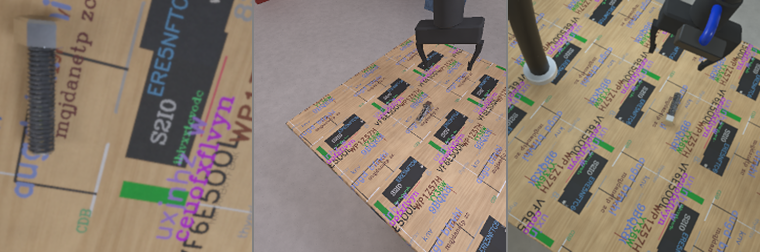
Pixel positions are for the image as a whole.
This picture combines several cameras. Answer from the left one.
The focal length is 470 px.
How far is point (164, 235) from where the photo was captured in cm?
41.2

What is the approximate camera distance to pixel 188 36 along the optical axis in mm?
359

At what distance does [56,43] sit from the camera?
31.9 cm

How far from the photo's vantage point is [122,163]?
385mm

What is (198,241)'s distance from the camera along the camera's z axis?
0.420 metres

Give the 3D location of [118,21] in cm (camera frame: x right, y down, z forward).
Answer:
(-0.5, -7.5, 34.9)

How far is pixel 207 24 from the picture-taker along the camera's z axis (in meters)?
0.358

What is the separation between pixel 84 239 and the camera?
1.320 feet

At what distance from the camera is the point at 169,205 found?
403mm

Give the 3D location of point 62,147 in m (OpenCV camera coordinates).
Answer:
(-0.049, 0.017, 0.374)

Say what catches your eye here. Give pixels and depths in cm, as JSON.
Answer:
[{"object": "bolt", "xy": [41, 75], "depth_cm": 33.0}]
